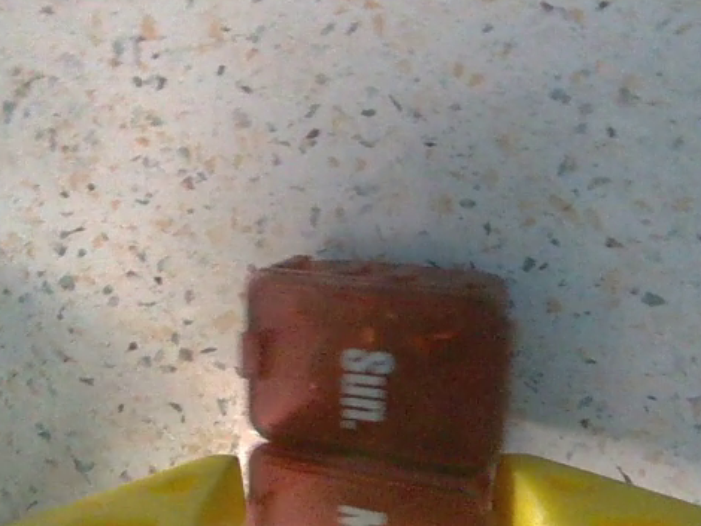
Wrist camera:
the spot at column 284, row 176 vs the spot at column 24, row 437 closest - The spot at column 284, row 176
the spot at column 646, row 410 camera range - 0.10m
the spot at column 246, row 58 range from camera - 0.10m
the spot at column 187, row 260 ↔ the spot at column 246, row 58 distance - 0.04m
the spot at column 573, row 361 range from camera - 0.10m
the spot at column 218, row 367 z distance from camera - 0.12m
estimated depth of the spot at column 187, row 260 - 0.11m
